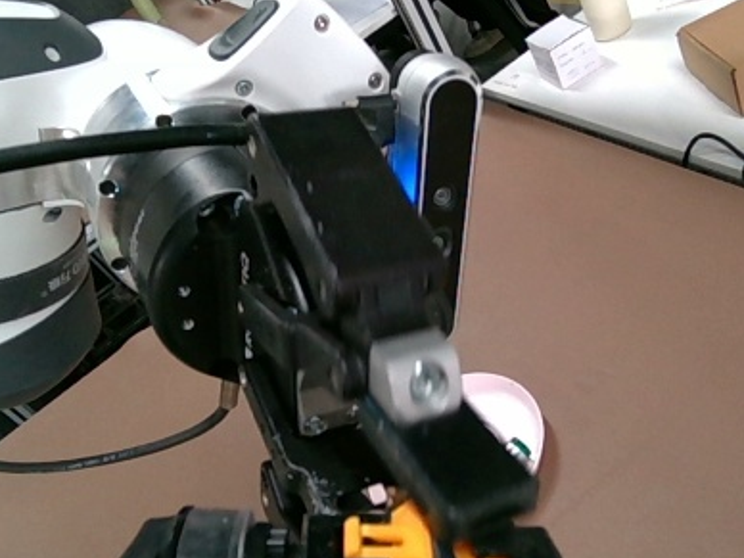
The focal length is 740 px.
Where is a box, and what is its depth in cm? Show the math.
Position in the image: (562, 48)
Edges: (536, 66), (592, 38)
Apparent size = sqrt((592 - 536)^2 + (66 - 38)^2) = 63 px
True size ≈ 9.5 cm
Distance = focal length * true size / apparent size = 740 * 9.5 / 63 = 111.6 cm
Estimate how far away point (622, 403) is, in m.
0.69
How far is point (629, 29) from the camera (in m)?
1.19
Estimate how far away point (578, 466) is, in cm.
65.8
